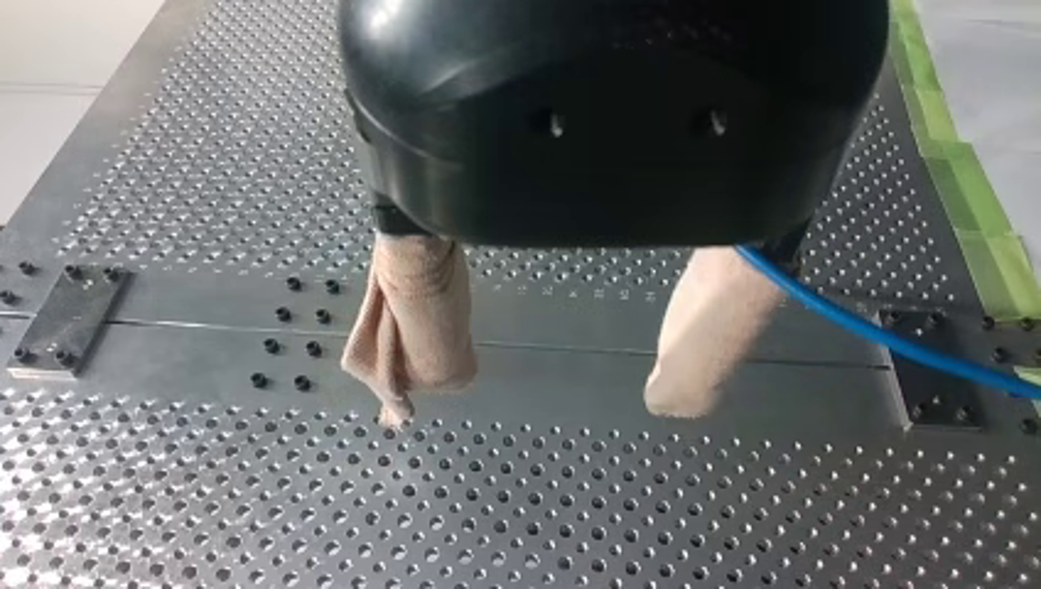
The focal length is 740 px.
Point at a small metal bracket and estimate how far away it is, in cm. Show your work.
Pixel: (52, 352)
Edges: (38, 375), (103, 268)
Span in pixels = √((103 - 38)² + (375 - 268)²) = 125 px
Actual span ≈ 9.7 cm
Depth = focal length × actual span / span in pixels = 740 × 9.7 / 125 = 57.4 cm
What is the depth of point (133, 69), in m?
0.756
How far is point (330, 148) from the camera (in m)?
0.684
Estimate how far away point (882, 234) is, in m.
0.620
